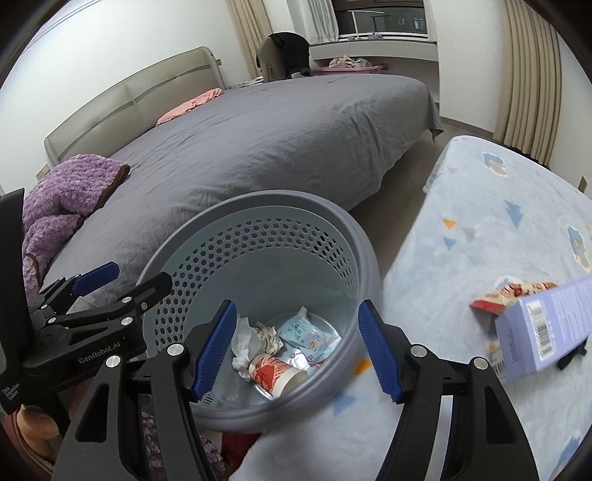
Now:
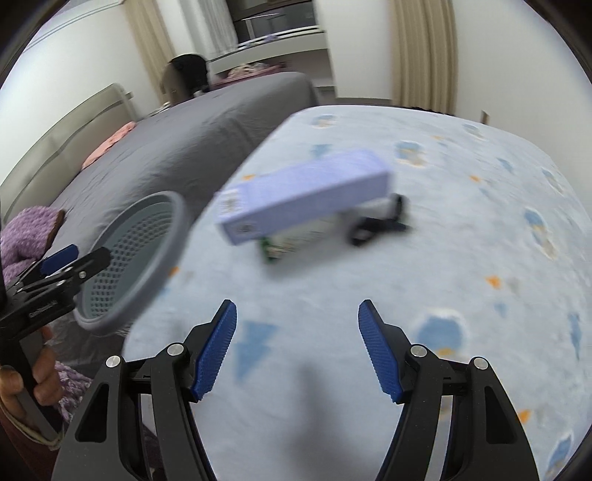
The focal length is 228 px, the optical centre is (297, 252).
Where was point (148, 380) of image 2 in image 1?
on the gripper
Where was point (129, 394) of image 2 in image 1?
on the gripper
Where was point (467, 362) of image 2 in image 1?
out of view
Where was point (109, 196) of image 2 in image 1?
[199, 167]
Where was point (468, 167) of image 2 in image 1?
out of view
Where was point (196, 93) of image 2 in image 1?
[294, 74]
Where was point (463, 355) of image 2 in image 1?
out of view
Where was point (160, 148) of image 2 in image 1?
[275, 123]
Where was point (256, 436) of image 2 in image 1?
out of view
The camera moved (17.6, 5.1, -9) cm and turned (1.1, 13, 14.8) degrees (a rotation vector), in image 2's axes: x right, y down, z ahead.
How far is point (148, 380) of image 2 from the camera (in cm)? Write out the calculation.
In image 1: it moves with the camera, so can't triangulate
Depth by eye ≈ 6.0 cm
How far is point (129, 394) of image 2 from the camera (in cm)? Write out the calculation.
In image 1: it moves with the camera, so can't triangulate
Depth by eye ≈ 5.4 cm
